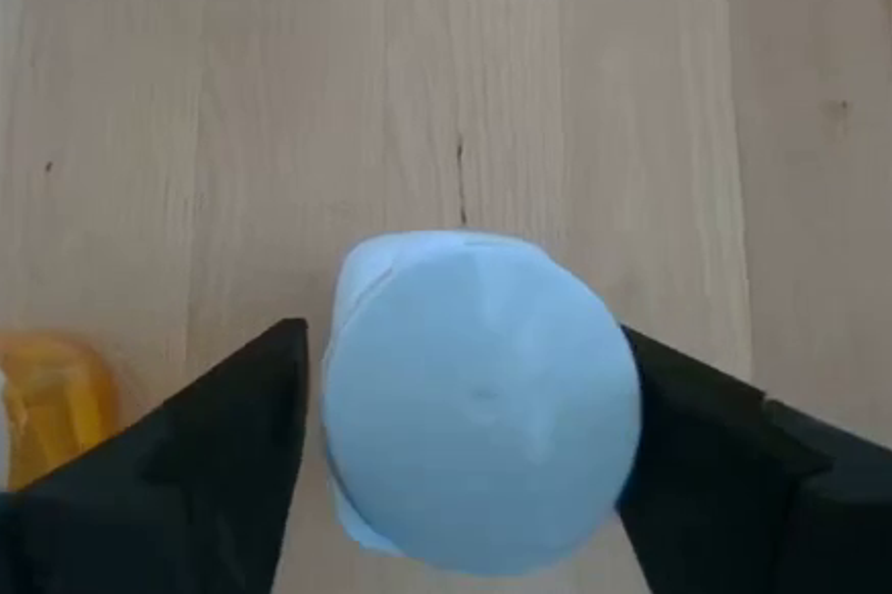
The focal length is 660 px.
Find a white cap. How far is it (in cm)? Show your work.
Location: (480, 378)
Edges: (326, 390), (639, 418)
Size in the image = √((639 - 326)² + (418 - 390)²) = 314 px
Actual size ≈ 3.8 cm
Distance = focal length · actual size / size in the image = 660 · 3.8 / 314 = 8.0 cm
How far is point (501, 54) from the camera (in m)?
0.17
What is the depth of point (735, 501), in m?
0.07
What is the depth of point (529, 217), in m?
0.17
